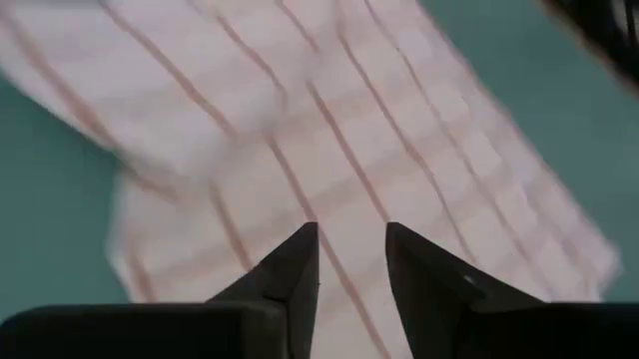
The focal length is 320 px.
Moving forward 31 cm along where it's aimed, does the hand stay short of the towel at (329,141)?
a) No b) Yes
a
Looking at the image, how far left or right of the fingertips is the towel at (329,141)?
Left: 0.4 cm.
